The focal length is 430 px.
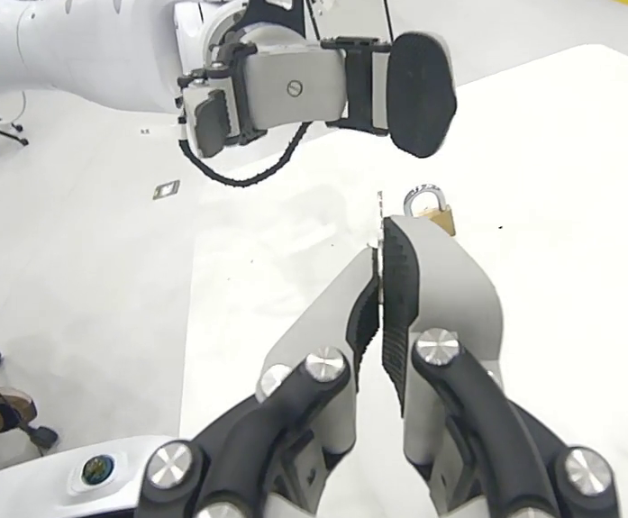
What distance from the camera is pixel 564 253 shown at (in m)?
0.327

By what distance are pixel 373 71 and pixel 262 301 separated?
252 millimetres

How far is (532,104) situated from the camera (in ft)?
1.593

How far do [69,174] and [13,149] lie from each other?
1.437 metres

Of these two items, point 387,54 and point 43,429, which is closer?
point 387,54

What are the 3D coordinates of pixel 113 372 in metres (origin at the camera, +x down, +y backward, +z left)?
(0.412, -1.663, 0.726)

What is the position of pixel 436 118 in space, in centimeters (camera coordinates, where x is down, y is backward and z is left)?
(-6.8, -19.9, -6.1)

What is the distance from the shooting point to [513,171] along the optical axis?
41.7 cm

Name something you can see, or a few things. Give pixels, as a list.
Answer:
- thin silver metal key [380, 205]
- silver shackle [429, 212]

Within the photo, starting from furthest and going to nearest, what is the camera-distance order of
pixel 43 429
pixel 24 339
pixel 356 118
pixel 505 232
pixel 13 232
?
pixel 13 232 > pixel 24 339 > pixel 43 429 > pixel 505 232 > pixel 356 118

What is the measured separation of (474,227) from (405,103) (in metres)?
0.209

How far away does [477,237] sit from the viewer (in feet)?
1.222

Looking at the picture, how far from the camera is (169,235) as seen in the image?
218.1cm

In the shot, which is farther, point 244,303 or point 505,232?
point 244,303

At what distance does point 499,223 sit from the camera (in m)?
0.375

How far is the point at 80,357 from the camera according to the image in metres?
1.788

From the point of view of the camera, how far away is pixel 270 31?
0.247 meters

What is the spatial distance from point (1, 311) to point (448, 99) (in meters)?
2.618
